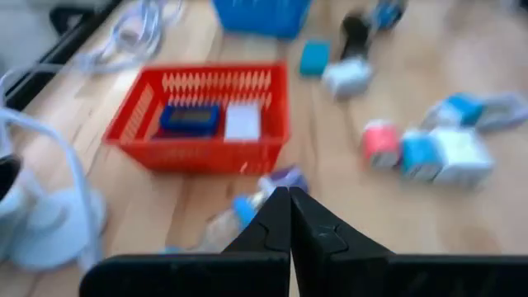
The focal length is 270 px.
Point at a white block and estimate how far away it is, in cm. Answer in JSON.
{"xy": [468, 162], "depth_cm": 22.1}
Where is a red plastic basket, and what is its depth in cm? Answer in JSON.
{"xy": [200, 85], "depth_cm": 29.1}
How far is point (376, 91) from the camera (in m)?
0.326
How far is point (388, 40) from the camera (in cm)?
40.1
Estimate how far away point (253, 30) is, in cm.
42.6
